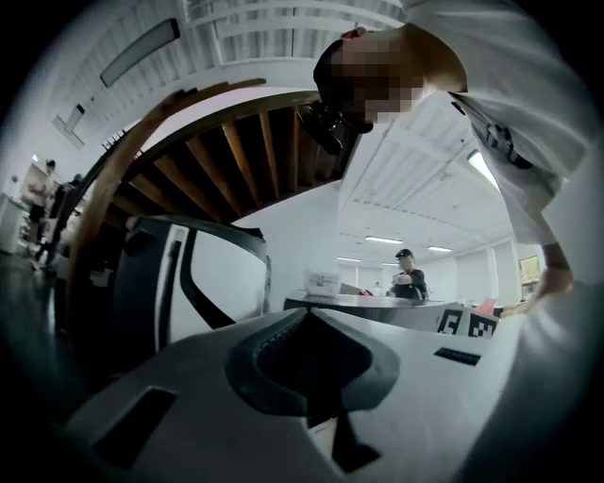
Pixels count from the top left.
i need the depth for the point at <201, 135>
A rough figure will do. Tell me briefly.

The point at <201, 135> appears at a camera distance of 77 cm.

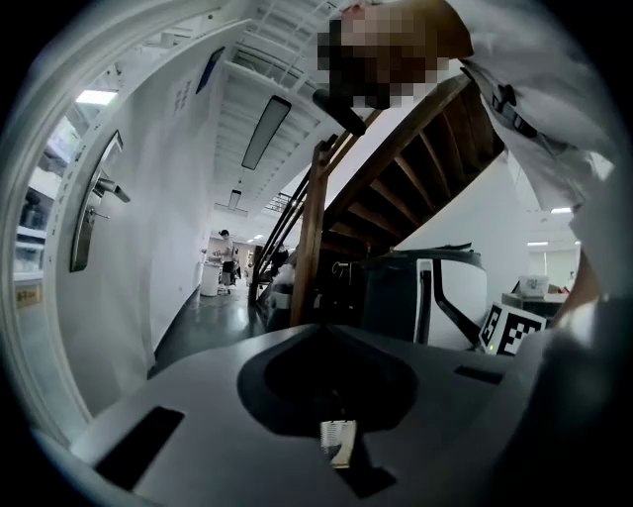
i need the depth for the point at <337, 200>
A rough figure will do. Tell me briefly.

The point at <337, 200> appears at a camera distance of 131 cm.

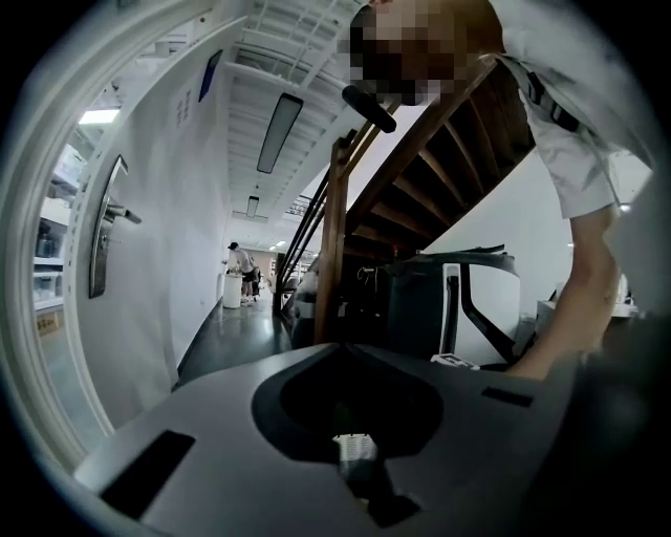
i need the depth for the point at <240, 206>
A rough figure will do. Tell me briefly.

The point at <240, 206> appears at a camera distance of 368 cm.

